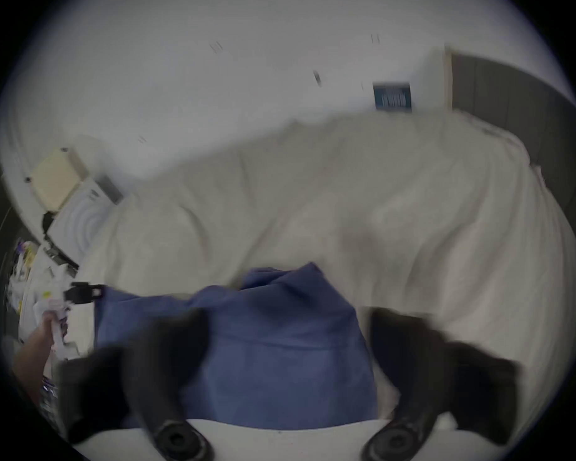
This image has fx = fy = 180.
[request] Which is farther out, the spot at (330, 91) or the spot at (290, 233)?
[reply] spot at (330, 91)
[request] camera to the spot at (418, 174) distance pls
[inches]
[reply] 9.9
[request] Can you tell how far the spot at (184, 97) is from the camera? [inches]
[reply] 24.0
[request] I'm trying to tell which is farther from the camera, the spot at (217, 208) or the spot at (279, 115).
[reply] spot at (279, 115)
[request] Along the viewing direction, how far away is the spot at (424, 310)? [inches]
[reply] 5.4
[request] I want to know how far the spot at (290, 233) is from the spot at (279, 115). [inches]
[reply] 27.1
